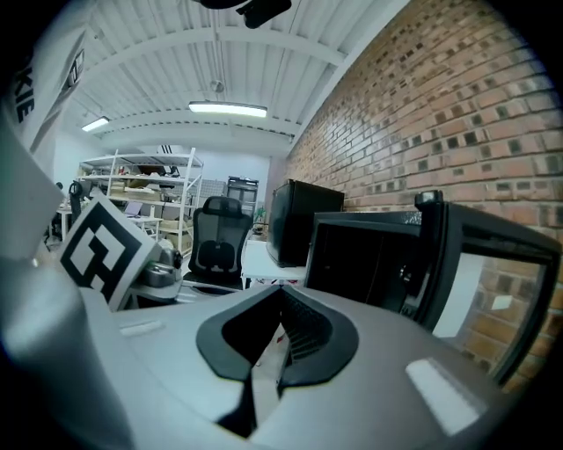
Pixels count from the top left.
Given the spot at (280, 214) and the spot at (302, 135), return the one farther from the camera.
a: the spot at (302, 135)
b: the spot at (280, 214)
a

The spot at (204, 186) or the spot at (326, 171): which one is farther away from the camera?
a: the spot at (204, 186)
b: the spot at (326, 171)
a

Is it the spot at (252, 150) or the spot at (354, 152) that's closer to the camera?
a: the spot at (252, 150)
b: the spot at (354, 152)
b

